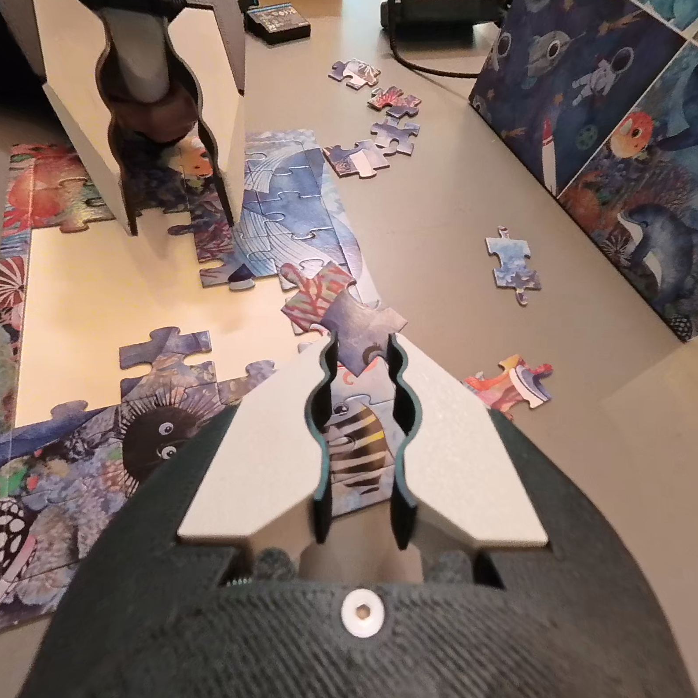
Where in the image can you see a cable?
(392, 41)

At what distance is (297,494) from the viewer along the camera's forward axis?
70 mm

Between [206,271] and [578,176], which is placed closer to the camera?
[206,271]

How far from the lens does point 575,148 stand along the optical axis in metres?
0.284

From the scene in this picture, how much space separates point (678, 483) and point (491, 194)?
0.800 feet

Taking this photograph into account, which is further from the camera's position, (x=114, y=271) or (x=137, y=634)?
(x=114, y=271)

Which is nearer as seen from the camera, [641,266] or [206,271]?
[206,271]

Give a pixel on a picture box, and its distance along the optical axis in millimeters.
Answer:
(651, 174), 243 millimeters

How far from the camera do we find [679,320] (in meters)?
0.240

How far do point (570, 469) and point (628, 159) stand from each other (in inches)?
8.91

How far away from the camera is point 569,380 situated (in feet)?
0.716

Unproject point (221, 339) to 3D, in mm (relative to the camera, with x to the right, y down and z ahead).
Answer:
(-74, -5, 210)

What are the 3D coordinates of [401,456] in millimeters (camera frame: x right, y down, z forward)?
(12, 24, 78)

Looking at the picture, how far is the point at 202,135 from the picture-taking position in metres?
0.195

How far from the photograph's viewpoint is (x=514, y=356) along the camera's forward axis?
0.223 metres

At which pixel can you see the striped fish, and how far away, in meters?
[354, 448], 0.185 meters

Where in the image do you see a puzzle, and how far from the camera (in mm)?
[398, 133], 329 mm

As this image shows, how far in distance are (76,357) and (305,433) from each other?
0.177m

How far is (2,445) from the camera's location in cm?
17.2

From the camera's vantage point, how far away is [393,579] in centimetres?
15.6

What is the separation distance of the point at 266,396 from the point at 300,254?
17.0 cm
